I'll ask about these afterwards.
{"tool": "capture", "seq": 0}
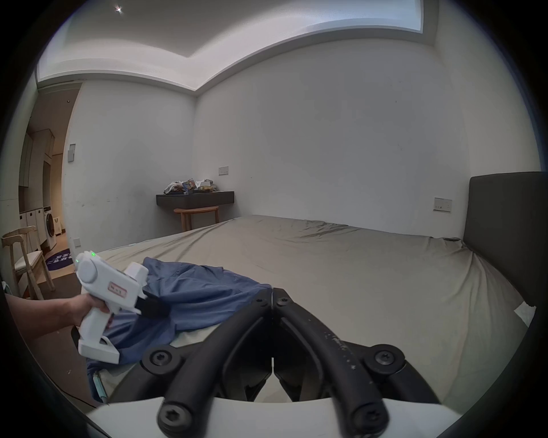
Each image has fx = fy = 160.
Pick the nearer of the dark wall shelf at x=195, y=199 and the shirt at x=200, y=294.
shirt
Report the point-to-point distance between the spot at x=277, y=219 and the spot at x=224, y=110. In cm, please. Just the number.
157
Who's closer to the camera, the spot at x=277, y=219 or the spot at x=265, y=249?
spot at x=265, y=249
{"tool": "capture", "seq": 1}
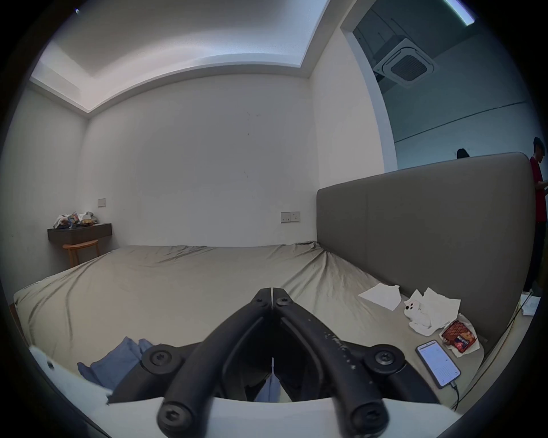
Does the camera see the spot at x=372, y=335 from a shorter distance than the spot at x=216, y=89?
Yes
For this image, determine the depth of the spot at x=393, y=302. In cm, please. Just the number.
44
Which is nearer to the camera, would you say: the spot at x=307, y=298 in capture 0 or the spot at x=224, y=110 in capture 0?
spot at x=307, y=298 in capture 0
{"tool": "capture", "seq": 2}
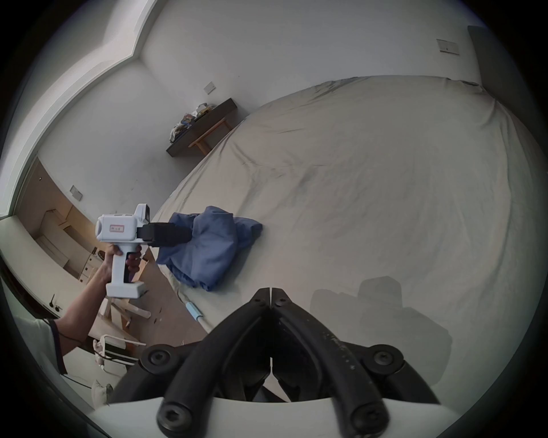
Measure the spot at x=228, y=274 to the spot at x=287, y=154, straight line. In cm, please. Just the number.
35
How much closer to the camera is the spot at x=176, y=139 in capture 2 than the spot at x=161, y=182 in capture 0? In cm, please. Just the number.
39
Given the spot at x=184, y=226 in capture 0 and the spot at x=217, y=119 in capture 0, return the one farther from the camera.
spot at x=217, y=119 in capture 0
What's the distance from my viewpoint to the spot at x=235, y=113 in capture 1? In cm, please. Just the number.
129
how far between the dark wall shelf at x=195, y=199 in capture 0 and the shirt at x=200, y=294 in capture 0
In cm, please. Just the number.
128
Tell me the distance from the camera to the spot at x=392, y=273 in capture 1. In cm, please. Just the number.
63
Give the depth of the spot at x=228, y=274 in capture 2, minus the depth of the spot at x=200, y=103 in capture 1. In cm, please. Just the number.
-95
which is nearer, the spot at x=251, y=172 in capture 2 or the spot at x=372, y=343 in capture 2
spot at x=372, y=343 in capture 2
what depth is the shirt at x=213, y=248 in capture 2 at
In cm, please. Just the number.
27
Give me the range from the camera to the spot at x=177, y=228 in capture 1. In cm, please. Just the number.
130
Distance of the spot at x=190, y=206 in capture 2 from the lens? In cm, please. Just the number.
57
